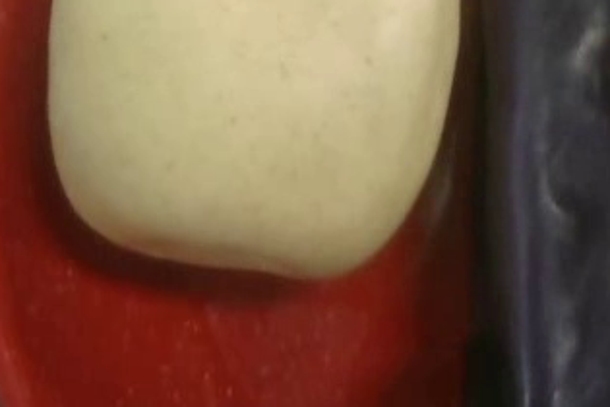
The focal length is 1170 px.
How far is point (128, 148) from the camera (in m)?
0.17
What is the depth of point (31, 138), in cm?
20.8
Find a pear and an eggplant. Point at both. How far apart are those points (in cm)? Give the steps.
Pear: at (256, 24), depth ~ 17.3 cm
Eggplant: at (578, 157), depth ~ 17.3 cm
Gap in the image plane ~ 5.1 cm
Depth gap = 17.3 - 17.3 = 0.0 cm
Straight-line distance = sqrt(gap in the image plane**2 + depth gap**2) = sqrt(5.1**2 + 0.0**2) = 5.1 cm
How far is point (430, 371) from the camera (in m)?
0.22
